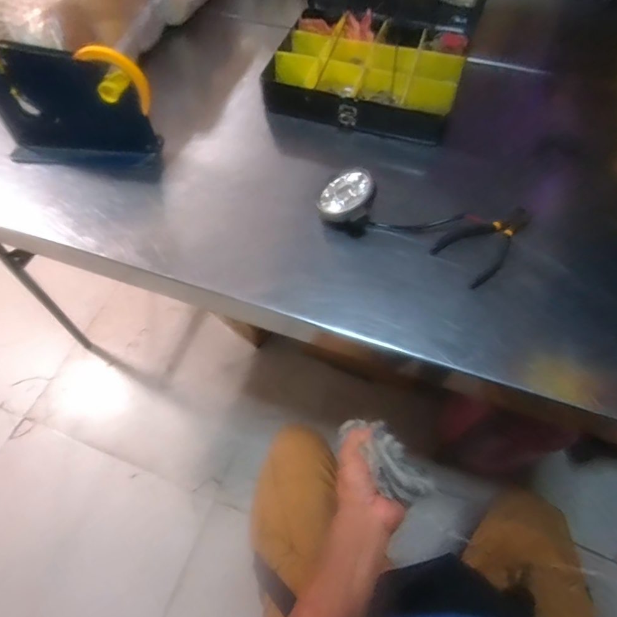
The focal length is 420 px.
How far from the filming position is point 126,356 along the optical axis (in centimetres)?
125.1

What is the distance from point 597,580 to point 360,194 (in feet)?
1.857

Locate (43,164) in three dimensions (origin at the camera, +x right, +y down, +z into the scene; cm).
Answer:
(-40.0, -21.7, 61.7)

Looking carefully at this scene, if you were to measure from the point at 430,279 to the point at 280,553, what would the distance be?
1.345ft

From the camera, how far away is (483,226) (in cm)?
56.5

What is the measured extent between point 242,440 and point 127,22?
3.091 ft

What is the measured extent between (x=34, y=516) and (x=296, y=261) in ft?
3.341

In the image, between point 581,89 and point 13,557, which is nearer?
point 581,89

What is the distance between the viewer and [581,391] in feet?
1.481

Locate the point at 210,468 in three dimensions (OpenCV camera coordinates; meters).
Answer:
(-0.260, 0.424, 1.092)

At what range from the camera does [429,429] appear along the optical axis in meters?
1.134

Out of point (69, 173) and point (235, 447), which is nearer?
point (69, 173)

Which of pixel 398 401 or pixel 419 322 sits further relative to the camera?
pixel 398 401

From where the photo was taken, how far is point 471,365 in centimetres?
46.7

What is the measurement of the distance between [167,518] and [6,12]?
40.66 inches

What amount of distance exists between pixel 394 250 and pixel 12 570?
1160 millimetres

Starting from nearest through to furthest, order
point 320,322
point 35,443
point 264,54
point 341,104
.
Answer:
point 320,322 → point 341,104 → point 264,54 → point 35,443

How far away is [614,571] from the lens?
525mm

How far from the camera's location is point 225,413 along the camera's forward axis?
1.147 meters

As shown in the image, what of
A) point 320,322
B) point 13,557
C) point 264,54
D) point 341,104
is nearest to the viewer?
point 320,322

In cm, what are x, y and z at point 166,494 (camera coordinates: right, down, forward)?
(-36.6, 47.8, 105.1)

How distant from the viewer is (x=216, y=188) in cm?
61.1

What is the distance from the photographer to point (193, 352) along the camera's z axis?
1.286 m
